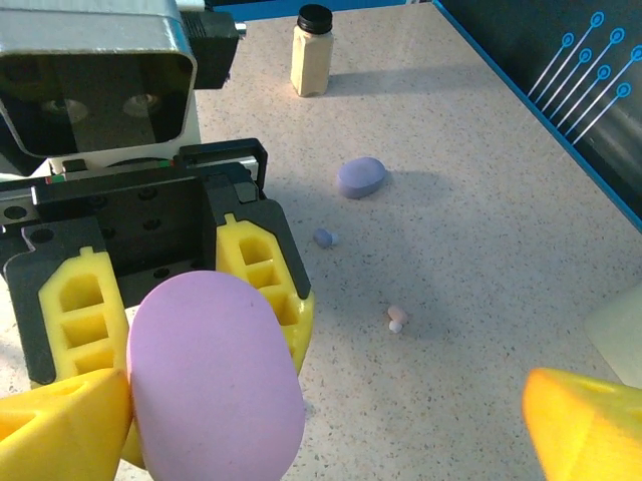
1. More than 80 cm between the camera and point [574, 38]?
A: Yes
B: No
B: No
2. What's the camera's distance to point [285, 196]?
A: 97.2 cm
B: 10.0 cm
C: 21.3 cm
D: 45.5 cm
D: 45.5 cm
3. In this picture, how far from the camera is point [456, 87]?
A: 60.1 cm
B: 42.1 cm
A: 60.1 cm
